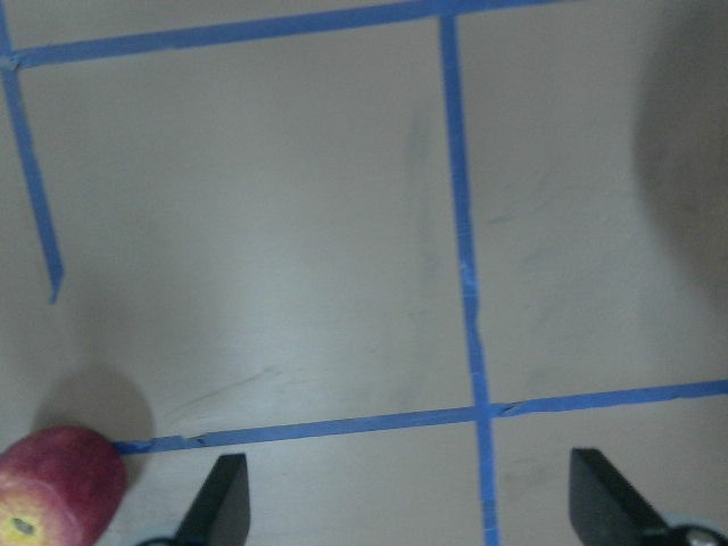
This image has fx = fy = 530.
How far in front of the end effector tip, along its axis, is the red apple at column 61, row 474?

0.122 m.

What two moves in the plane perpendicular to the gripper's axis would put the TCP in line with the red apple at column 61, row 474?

Left: 0.179 m / down: 0.067 m.

